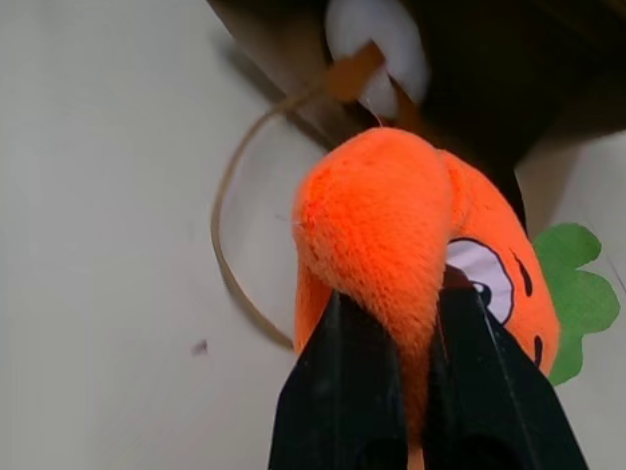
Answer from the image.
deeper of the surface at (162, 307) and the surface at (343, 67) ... The surface at (343, 67)
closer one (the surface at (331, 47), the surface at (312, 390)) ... The surface at (312, 390)
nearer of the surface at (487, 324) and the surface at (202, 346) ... The surface at (487, 324)
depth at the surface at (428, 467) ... 7.0 centimetres
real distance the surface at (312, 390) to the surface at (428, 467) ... 2.1 centimetres
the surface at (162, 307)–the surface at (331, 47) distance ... 15.7 centimetres
